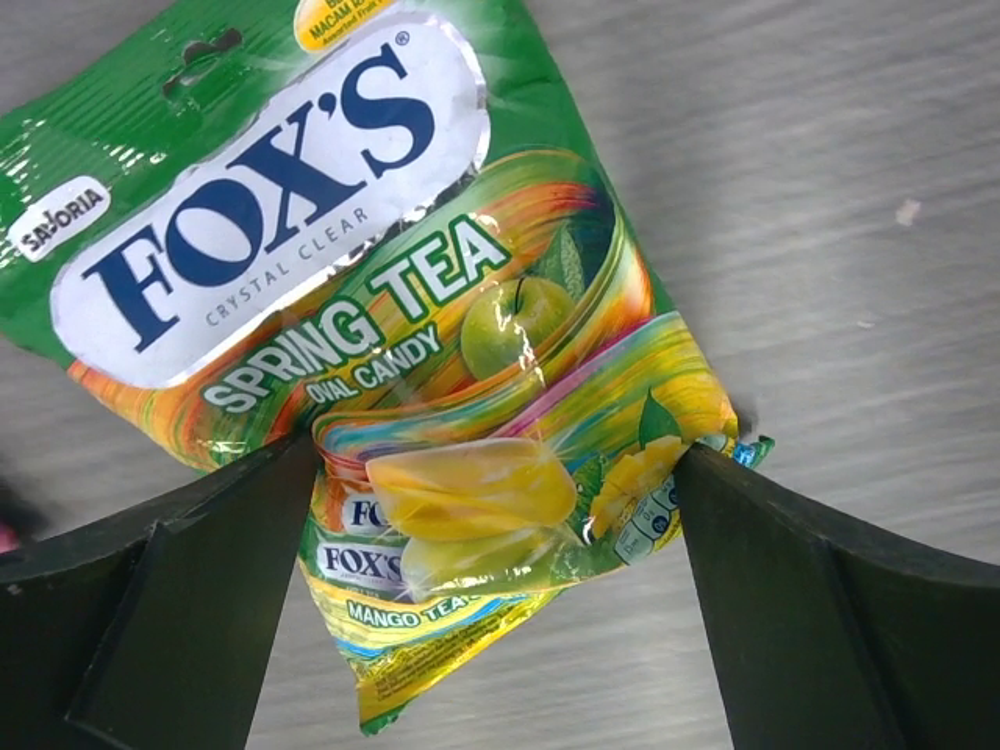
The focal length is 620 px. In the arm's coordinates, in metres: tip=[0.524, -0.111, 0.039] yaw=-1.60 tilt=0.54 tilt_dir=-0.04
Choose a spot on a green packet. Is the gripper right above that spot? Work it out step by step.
Green packet: at (360, 266)
Spot straight below the gripper: (491, 447)
Gap right in the image ≈ -0.024 m
Gap up in the image ≈ 0.047 m
Image right, in the arm's axes = (cos(yaw), sin(yaw)) = (cos(-1.60), sin(-1.60)) = (-0.029, -1.000)
Image up, in the arm's axes = (-sin(yaw), cos(yaw)) = (1.000, -0.029)
Move = gap right × image right + gap up × image up = -0.024 × (-0.029, -1.000) + 0.047 × (1.000, -0.029) = (0.048, 0.023) m
New position = tip + move = (0.524, -0.111) + (0.048, 0.023) = (0.572, -0.088) m
Length of the move = √(0.048² + 0.023²) = 0.053 m
Lined up (within 0.02 m)? 0.053 ≥ 0.02, so no
